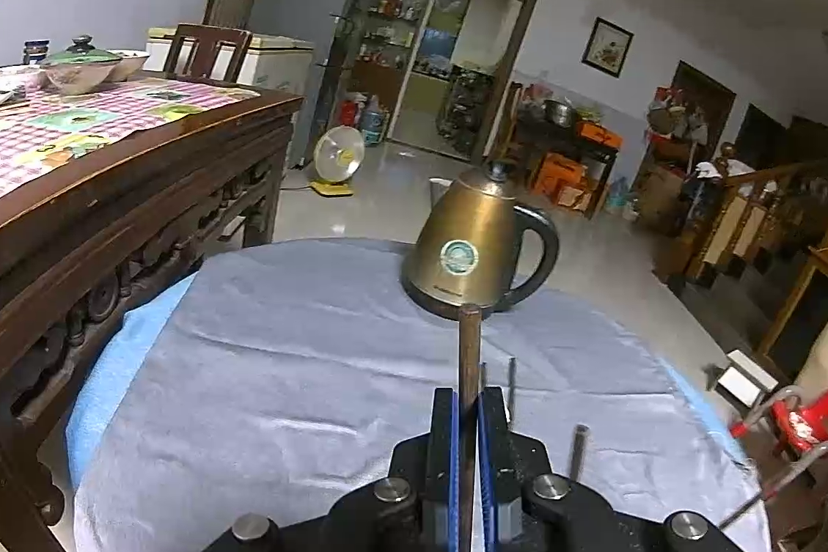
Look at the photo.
The width of the kettle at <462, 259> is 0.221 m.
